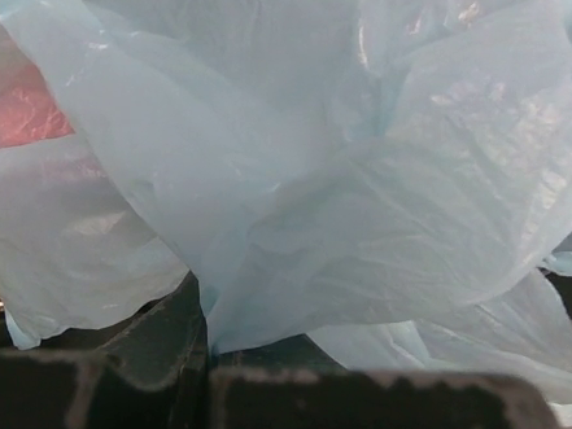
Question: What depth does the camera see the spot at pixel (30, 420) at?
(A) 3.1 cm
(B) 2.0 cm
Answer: A

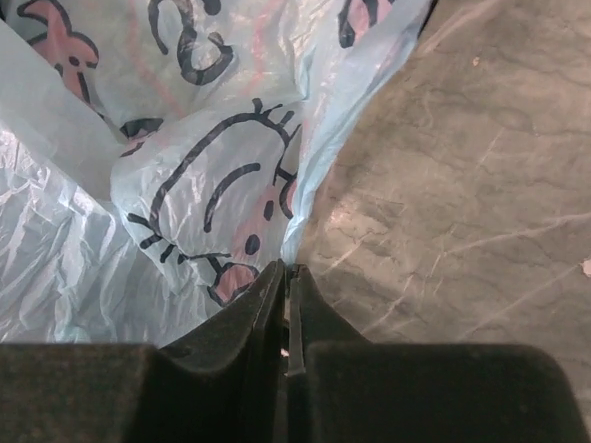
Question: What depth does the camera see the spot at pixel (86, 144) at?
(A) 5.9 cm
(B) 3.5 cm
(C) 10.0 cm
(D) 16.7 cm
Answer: D

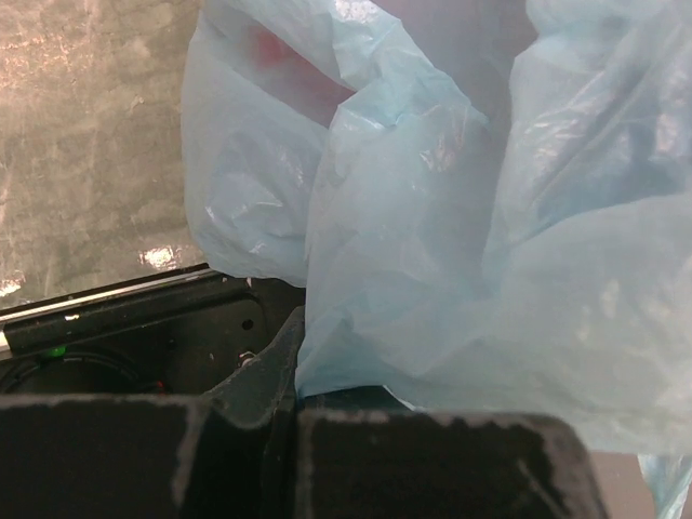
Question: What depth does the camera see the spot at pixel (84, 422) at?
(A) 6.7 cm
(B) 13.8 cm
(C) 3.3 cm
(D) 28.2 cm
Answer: C

